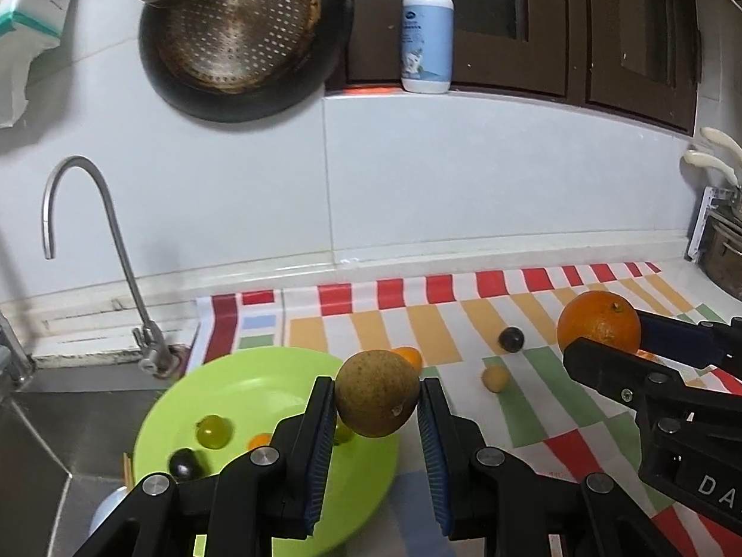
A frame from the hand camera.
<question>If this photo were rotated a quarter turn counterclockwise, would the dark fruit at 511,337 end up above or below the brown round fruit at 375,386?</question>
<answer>above</answer>
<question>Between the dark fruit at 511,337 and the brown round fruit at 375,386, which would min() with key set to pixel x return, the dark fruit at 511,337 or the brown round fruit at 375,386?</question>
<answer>the brown round fruit</answer>
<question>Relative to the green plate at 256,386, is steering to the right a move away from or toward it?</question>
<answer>away from</answer>
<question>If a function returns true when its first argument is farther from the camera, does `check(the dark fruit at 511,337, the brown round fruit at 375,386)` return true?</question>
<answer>yes</answer>
